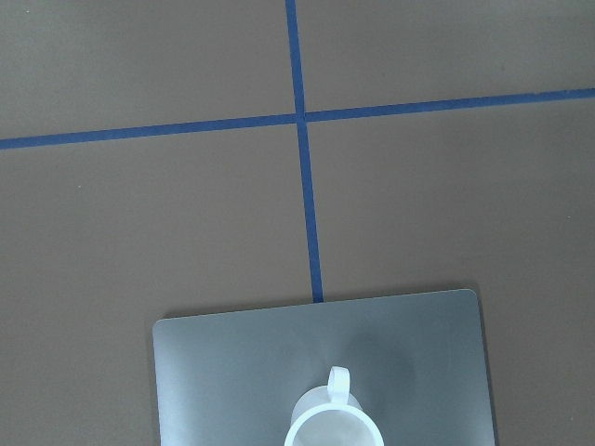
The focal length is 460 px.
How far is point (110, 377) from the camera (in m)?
0.40
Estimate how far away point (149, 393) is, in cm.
40.1
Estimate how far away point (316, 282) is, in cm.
41.4
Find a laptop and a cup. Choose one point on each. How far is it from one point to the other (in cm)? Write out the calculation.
Laptop: pixel (223, 371), depth ≈ 40.0 cm
Cup: pixel (333, 422), depth ≈ 35.5 cm
Difference in the image plane ≈ 10.0 cm
Depth difference = 40.0 − 35.5 = 4.5 cm
Straight-line distance = √(difference in the image plane² + depth difference²) = √(10.0² + 4.5²) = 11.0 cm
